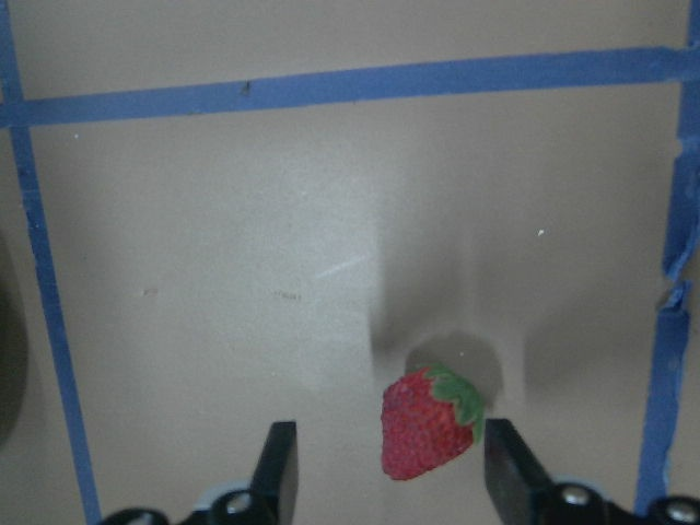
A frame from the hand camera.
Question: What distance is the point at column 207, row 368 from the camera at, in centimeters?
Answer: I'd say 20.7 centimeters.

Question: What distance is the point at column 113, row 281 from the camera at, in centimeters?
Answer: I'd say 20.8 centimeters.

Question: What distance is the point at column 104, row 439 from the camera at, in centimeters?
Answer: I'd say 23.1 centimeters.

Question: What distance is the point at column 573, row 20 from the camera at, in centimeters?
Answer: I'd say 14.5 centimeters.

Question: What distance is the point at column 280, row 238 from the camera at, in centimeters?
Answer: I'd say 18.5 centimeters.

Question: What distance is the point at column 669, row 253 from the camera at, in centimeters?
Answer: I'd say 15.4 centimeters.

